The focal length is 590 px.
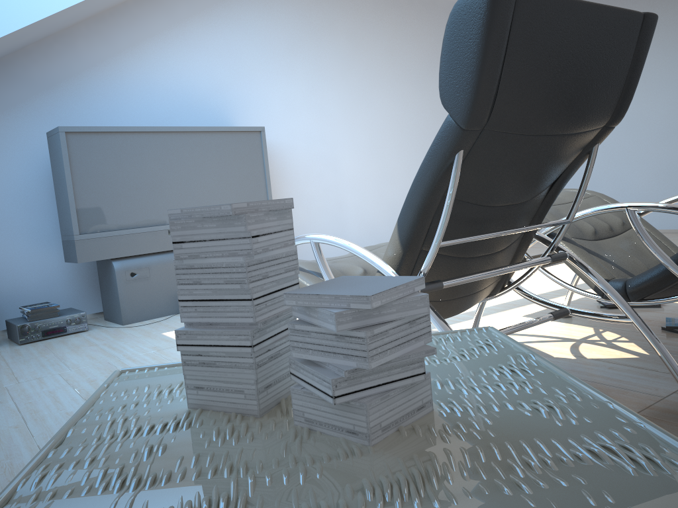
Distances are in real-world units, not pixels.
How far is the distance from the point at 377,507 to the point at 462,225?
132 cm

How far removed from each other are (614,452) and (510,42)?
1.08 meters

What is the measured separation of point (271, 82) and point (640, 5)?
14.3 ft

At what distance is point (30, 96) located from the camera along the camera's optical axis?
4.41 meters

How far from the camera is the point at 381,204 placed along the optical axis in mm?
6406

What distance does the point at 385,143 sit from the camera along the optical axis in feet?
21.0

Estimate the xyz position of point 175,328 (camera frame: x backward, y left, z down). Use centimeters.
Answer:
(-400, 112, 51)

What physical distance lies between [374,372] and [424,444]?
10 cm

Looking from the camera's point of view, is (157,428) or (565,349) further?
(565,349)

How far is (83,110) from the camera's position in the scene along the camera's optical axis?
15.2ft

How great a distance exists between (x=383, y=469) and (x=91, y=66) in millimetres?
4821

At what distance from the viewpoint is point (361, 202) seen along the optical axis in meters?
6.24

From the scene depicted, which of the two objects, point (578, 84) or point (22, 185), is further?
point (22, 185)

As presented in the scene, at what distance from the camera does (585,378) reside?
2273 mm

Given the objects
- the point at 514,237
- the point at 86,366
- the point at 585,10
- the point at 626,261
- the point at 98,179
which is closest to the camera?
the point at 585,10

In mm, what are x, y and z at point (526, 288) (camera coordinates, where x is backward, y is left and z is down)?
(-4236, -1350, 246)

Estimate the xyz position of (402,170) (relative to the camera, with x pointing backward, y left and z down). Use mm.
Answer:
(-6565, -707, -929)

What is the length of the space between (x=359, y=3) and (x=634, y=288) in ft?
16.2

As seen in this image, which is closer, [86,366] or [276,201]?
[276,201]

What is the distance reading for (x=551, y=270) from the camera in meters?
4.88

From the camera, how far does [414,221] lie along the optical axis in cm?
169

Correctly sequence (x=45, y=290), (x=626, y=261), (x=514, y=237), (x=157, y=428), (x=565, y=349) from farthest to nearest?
(x=45, y=290) > (x=565, y=349) > (x=626, y=261) > (x=514, y=237) > (x=157, y=428)

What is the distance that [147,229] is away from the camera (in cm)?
443
